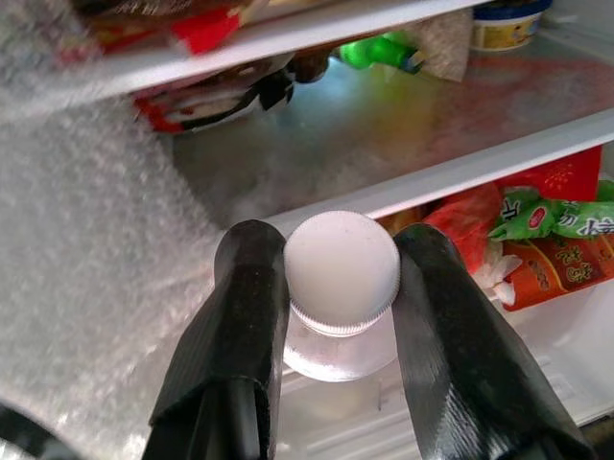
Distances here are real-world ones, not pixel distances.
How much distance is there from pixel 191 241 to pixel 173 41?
0.11 m

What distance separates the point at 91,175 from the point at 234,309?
15.1 centimetres

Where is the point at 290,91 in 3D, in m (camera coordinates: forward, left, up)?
(0.450, 0.022, 0.161)

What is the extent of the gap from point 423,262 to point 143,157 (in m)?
0.17

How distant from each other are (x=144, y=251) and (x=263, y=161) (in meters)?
0.22

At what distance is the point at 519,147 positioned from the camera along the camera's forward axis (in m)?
0.36

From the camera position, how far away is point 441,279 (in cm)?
7.4

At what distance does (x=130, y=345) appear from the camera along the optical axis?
197mm

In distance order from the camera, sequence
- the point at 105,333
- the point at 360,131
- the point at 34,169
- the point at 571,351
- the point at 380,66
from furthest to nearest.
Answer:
the point at 571,351 → the point at 380,66 → the point at 360,131 → the point at 105,333 → the point at 34,169

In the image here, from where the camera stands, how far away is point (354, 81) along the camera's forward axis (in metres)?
0.50

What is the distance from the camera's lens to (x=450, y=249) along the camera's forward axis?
8.8cm

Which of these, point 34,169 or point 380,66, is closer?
point 34,169

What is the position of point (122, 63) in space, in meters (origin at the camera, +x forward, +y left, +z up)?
(0.189, 0.092, 0.082)

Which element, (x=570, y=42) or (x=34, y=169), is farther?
(x=570, y=42)

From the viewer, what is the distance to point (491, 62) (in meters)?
0.48

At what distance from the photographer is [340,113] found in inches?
17.76

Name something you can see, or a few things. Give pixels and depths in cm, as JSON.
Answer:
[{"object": "white ribbed cap", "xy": [342, 272], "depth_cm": 8.7}]

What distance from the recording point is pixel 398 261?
89 millimetres
